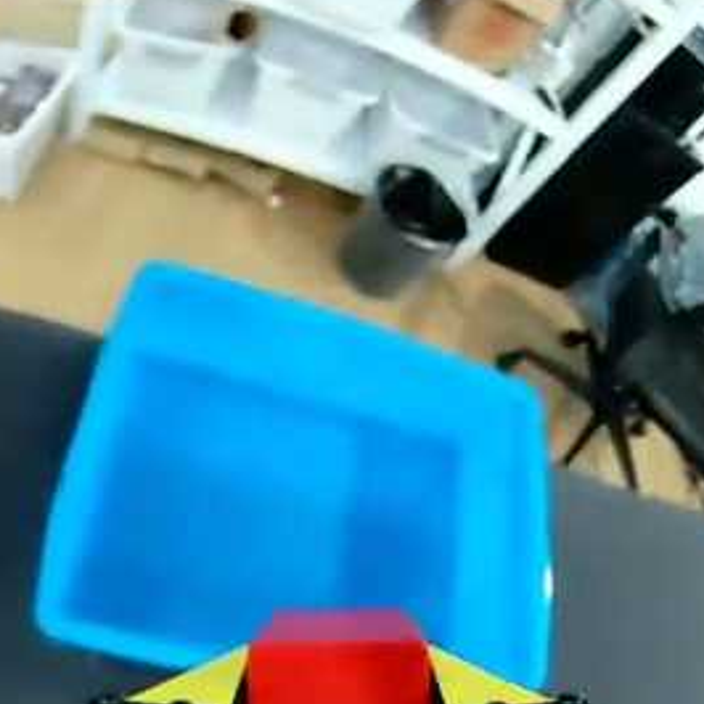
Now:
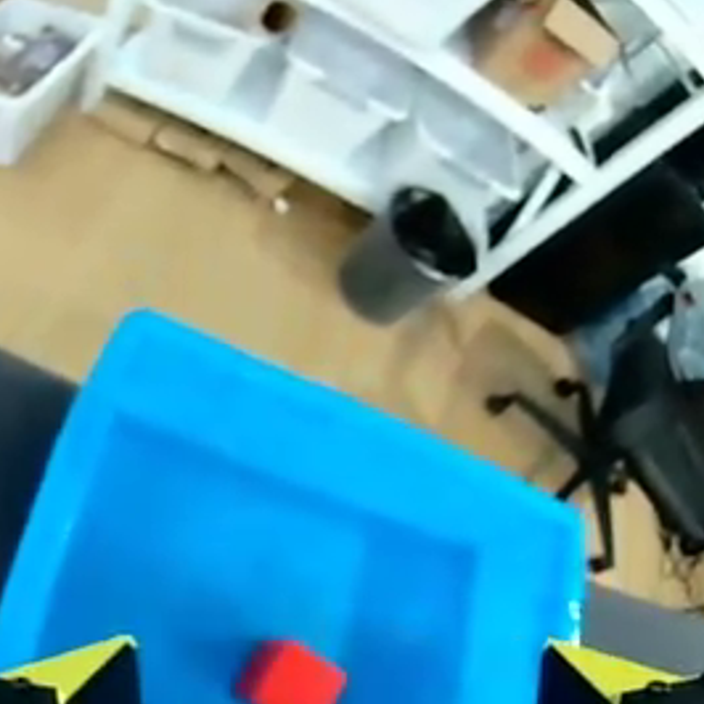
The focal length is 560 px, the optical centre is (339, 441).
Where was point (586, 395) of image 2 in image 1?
[593, 343]
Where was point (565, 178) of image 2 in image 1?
[539, 136]
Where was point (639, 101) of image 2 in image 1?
[599, 53]
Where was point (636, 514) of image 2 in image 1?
[659, 454]
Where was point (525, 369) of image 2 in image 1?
[531, 326]
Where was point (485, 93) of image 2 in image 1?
[447, 67]
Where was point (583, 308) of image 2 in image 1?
[580, 260]
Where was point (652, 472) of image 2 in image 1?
[663, 406]
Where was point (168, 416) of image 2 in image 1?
[183, 357]
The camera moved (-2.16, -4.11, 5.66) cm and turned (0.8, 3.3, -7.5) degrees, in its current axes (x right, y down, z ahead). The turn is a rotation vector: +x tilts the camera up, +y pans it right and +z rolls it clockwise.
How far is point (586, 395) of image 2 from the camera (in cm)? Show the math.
Match in image 1: (593, 343)
Lens distortion: too large to triangulate
Depth by eye: about 157.8 cm
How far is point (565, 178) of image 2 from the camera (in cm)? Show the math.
Match in image 1: (539, 136)
Lens distortion: too large to triangulate
Depth by eye: about 127.7 cm
